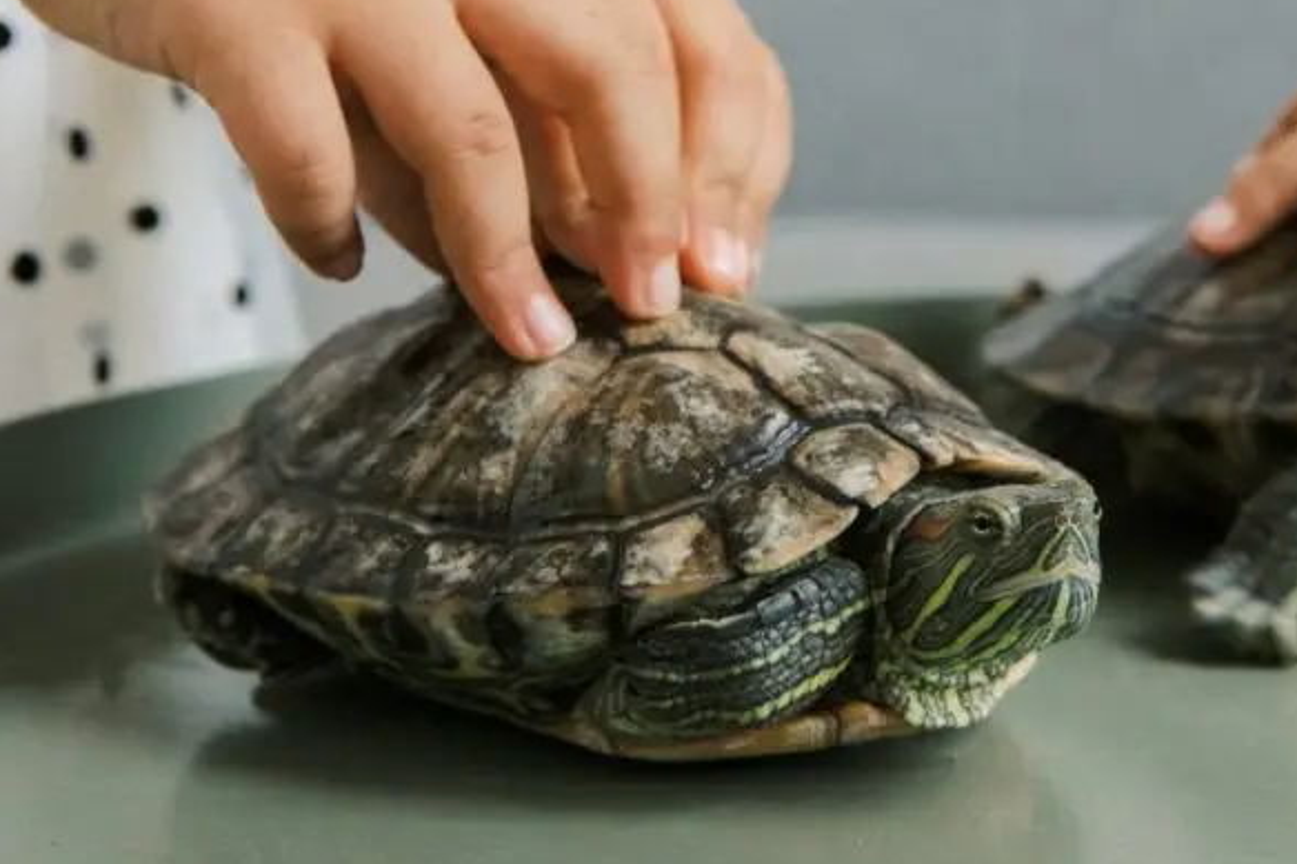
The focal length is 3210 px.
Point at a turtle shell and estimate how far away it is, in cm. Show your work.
Location: (556, 474)
Edges: (154, 536), (1047, 460)
Size in pixels = sqrt((1047 - 154)**2 + (536 - 460)**2) = 896 px
True size ~ 14.1 cm
Distance = focal length * true size / size in pixels = 3210 * 14.1 / 896 = 50.5 cm
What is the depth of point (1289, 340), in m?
0.599
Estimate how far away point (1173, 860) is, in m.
0.461
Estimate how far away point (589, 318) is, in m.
0.529
